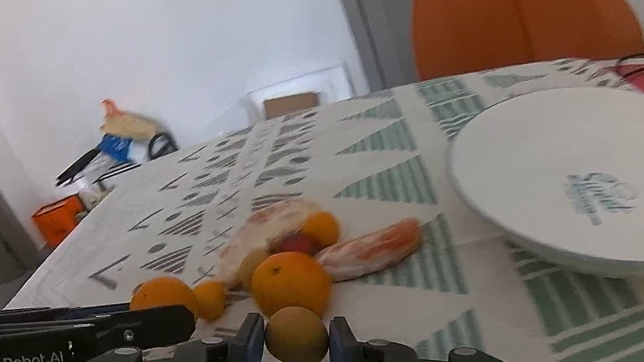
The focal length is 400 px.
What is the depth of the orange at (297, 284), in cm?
21.5
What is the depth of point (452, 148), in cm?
23.7
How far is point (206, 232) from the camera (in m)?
0.34
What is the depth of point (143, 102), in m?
1.84
